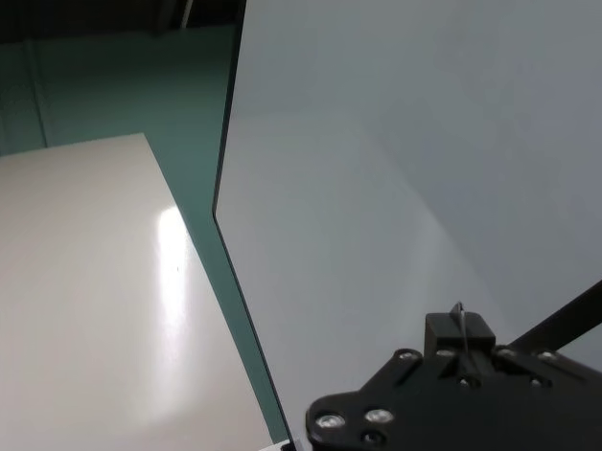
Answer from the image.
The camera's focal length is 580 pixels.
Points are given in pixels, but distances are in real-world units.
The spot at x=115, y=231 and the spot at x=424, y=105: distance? 1295 mm
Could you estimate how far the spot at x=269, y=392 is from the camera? 1474 mm
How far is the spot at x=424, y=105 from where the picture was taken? 364 mm
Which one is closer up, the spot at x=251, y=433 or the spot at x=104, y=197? the spot at x=251, y=433
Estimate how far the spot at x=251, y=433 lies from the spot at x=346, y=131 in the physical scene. 877 mm
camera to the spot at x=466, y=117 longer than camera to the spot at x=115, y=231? no
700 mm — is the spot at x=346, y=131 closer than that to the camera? yes
